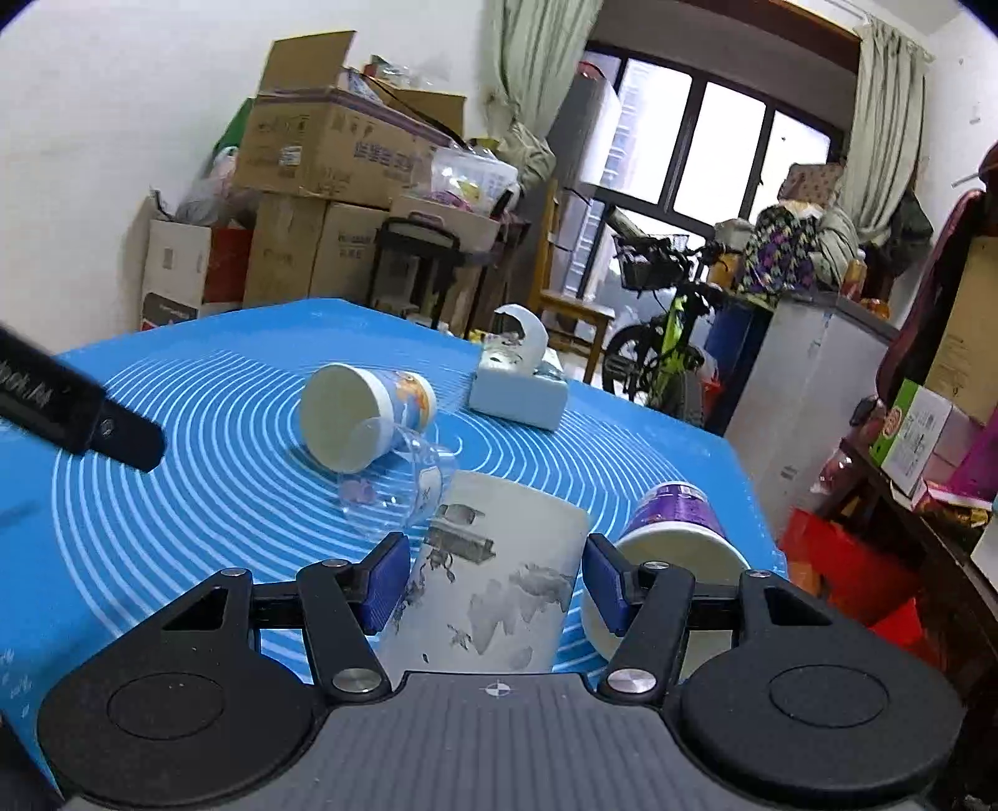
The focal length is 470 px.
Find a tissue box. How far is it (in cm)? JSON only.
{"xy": [504, 392], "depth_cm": 44.0}
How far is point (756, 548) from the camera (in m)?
0.351
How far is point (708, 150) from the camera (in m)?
2.458
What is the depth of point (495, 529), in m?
0.131
